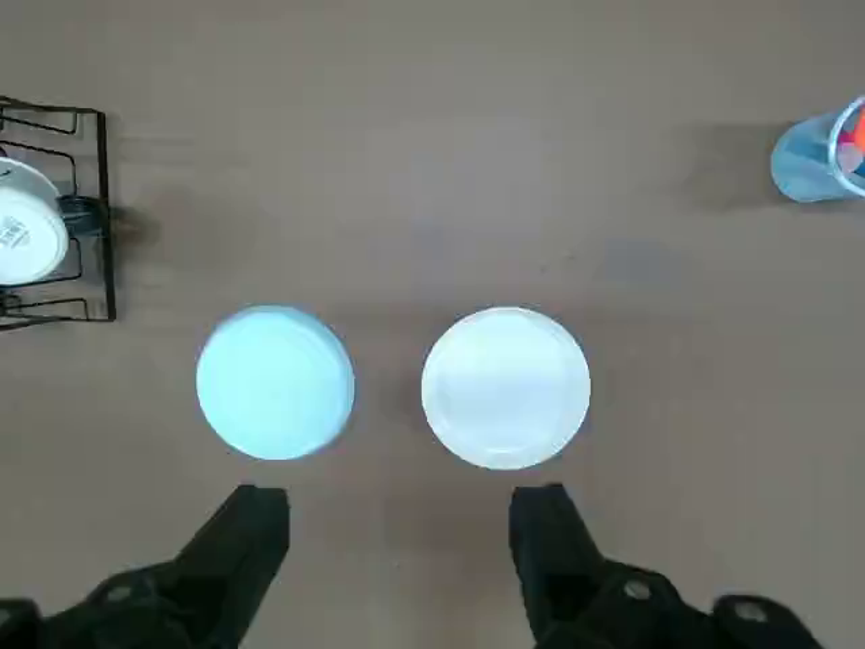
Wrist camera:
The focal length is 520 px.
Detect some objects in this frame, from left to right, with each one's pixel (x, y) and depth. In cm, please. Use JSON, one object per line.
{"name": "white mug", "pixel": [34, 238], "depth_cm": 44.8}
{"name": "black wire rack", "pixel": [50, 299], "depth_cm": 59.1}
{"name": "light blue cup", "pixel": [273, 381], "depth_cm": 57.1}
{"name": "white plate", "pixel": [507, 387], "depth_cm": 58.9}
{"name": "light blue cup", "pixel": [806, 168], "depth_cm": 50.0}

